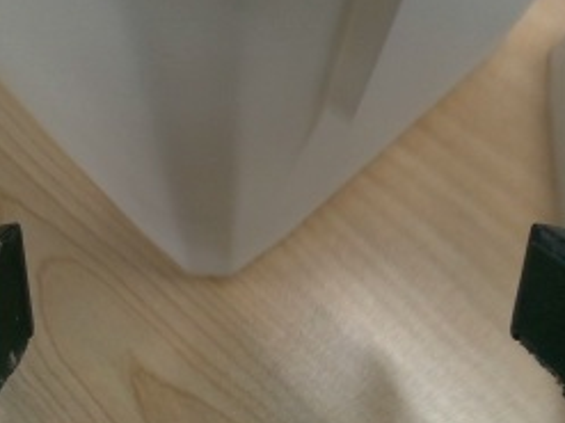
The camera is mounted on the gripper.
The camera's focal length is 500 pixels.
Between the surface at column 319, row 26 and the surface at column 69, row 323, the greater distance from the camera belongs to the surface at column 69, row 323.
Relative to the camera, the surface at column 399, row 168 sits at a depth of 0.168 metres.
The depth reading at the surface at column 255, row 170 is 0.096 metres.
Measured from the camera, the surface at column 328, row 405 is 0.133 metres away.
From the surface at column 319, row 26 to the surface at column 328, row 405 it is 0.099 metres.
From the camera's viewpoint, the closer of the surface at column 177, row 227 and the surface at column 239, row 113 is the surface at column 239, row 113.
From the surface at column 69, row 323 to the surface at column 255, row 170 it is 0.078 metres.
